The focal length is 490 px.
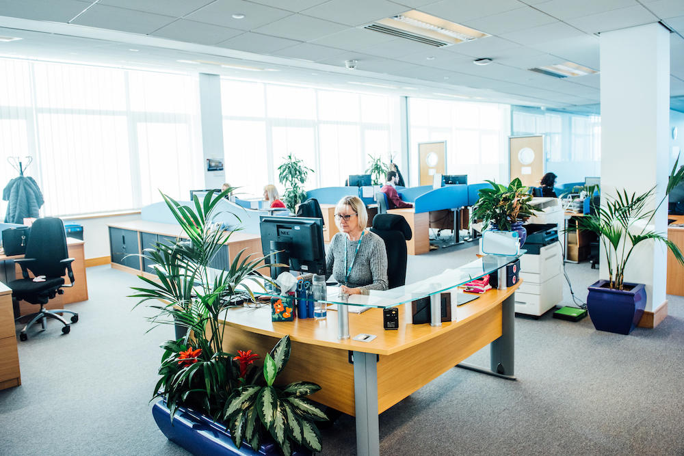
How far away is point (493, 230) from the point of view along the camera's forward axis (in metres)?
3.73

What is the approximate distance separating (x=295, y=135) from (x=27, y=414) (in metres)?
7.78

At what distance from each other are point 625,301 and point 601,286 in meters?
0.28

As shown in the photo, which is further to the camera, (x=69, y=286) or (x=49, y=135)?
(x=49, y=135)

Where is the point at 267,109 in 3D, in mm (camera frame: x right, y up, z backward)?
(-1455, 2312, -9508)

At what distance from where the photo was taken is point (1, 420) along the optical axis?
2.90 meters

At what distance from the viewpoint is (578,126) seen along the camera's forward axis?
16.0m

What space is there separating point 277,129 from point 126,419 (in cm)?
753

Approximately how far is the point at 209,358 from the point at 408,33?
3.89 metres

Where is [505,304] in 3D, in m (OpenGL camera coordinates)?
(1.06, -0.50, -3.17)

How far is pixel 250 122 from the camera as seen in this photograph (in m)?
9.26

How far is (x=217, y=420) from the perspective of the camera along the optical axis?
7.51ft

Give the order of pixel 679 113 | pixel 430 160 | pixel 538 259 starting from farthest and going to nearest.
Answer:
1. pixel 679 113
2. pixel 430 160
3. pixel 538 259

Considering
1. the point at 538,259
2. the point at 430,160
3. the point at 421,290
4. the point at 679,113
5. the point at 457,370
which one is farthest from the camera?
the point at 679,113

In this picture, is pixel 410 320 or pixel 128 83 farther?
pixel 128 83

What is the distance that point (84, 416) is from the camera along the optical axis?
2.92 meters

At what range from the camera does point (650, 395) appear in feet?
9.70

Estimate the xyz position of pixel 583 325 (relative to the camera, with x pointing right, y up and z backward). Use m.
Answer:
(2.10, -0.85, -4.26)

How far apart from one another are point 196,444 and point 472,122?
13.3 metres

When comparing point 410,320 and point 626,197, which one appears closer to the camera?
point 410,320

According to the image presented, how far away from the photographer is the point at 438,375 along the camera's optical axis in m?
2.65

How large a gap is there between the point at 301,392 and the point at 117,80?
23.3 ft

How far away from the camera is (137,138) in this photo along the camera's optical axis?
26.1 ft
